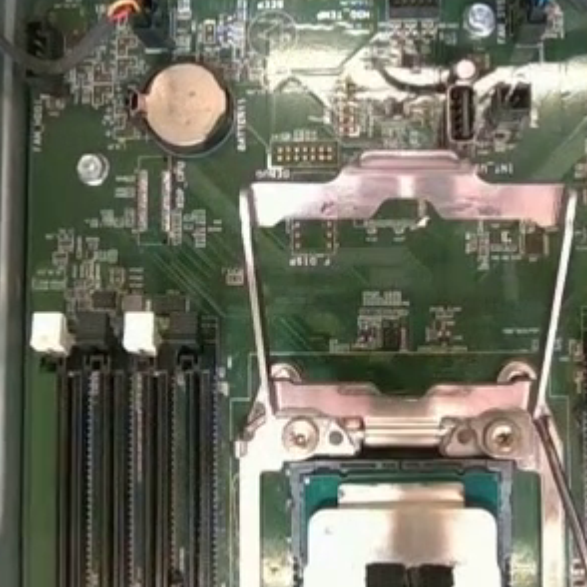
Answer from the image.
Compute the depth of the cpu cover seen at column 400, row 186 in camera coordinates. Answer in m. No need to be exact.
0.18 m.

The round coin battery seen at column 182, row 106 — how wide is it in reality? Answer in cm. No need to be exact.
2 cm.

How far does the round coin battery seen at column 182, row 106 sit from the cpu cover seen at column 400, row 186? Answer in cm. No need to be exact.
6 cm.

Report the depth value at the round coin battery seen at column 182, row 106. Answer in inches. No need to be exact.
7 in.

